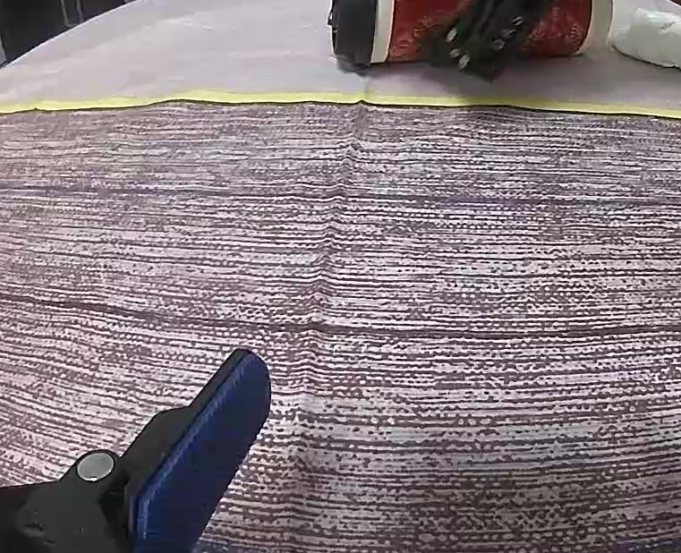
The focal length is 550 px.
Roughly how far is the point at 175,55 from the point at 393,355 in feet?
0.98

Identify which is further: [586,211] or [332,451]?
[586,211]

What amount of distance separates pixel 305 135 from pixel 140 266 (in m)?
0.11

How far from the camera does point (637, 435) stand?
0.503 ft

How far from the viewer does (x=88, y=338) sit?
0.20 metres

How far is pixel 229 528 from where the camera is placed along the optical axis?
15.2 centimetres

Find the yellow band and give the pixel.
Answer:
(399, 102)

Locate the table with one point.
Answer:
(489, 275)

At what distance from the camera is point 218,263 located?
228 mm

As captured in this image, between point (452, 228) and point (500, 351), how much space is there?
0.07 m

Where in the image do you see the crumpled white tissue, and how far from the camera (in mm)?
[672,39], 314 mm

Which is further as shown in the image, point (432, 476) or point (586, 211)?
point (586, 211)

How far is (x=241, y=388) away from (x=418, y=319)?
0.10 meters

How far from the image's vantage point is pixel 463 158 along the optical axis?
0.26 meters

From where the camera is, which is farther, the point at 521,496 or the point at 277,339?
the point at 277,339

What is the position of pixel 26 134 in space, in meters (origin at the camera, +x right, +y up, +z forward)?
(-0.221, 0.082, 0.323)

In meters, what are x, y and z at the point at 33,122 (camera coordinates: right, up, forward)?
(-0.223, 0.094, 0.333)

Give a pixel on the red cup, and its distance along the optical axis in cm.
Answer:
(426,12), 28.6 cm

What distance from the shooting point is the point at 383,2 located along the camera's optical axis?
0.28m

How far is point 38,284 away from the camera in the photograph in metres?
0.23

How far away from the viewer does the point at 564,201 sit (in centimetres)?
23.4
